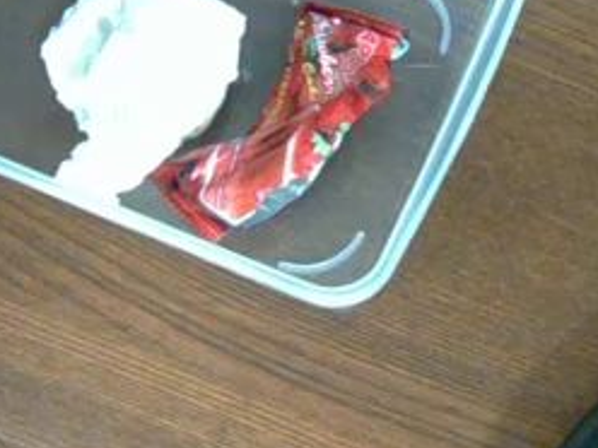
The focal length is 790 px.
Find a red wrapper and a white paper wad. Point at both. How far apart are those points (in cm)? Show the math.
Red wrapper: at (283, 119), depth ≈ 30.6 cm
White paper wad: at (143, 59), depth ≈ 30.8 cm
Difference across the image ≈ 6.1 cm
Depth difference = 30.8 - 30.6 = 0.2 cm
Total distance = √(difference across the image² + depth difference²) = √(6.1² + 0.2²) = 6.1 cm
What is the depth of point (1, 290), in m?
0.320
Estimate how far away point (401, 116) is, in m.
0.341
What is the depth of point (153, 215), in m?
0.322
